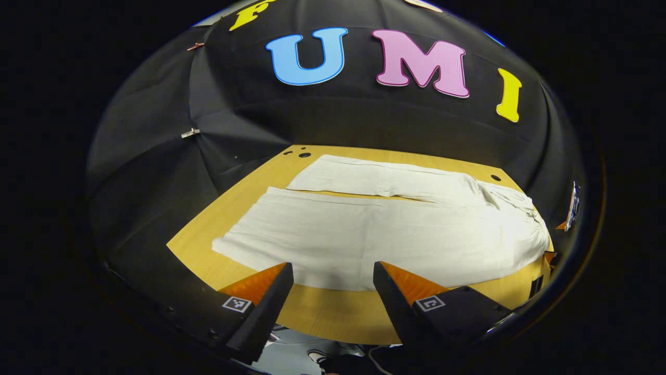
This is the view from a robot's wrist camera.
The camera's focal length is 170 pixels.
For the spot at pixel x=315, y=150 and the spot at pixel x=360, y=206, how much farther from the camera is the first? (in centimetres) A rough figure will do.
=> 34 cm
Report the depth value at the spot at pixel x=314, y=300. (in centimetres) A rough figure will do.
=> 20 cm
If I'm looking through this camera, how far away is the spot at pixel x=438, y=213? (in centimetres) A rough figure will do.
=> 34 cm
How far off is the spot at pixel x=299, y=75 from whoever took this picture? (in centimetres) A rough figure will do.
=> 49 cm
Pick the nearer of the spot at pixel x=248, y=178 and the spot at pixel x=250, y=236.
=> The spot at pixel x=250, y=236
